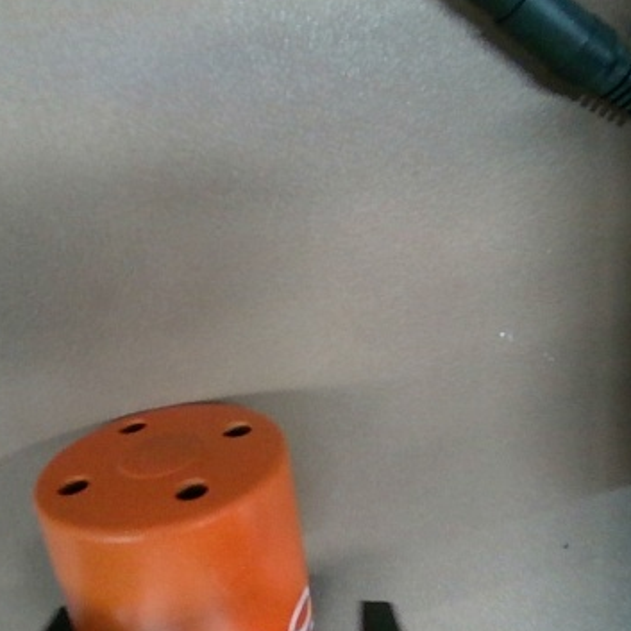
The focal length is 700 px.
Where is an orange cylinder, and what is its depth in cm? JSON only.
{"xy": [168, 513], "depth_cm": 10.9}
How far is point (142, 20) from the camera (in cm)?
11.5
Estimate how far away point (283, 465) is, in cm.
12.0
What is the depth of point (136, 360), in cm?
13.8
